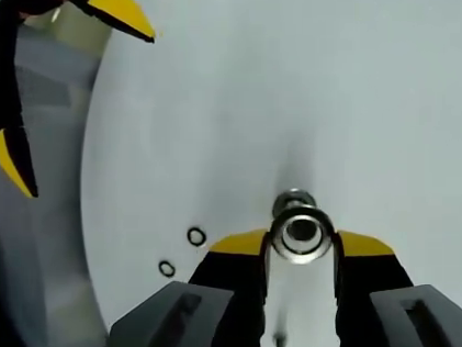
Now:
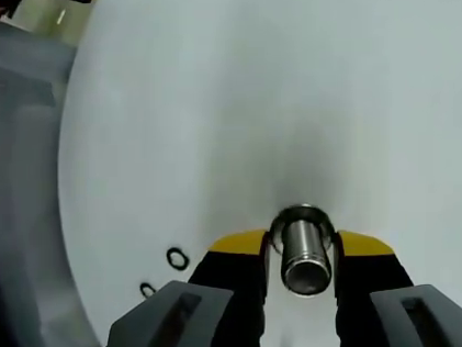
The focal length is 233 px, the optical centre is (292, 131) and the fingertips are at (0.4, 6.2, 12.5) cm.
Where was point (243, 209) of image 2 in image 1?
[244, 205]
